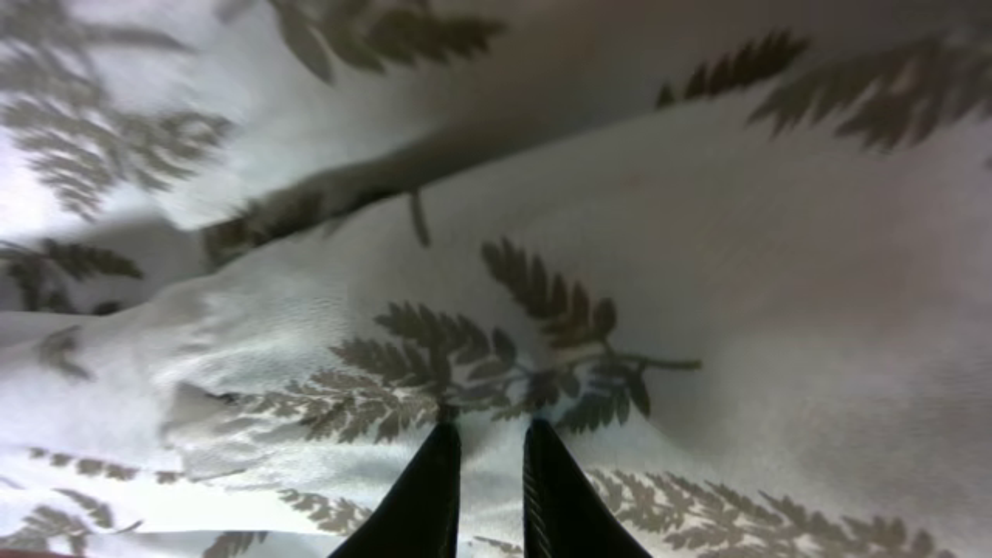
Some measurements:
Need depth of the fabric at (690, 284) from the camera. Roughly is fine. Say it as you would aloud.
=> Eight centimetres.
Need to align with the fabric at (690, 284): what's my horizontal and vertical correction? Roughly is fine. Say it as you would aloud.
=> Right: three centimetres, up: four centimetres.
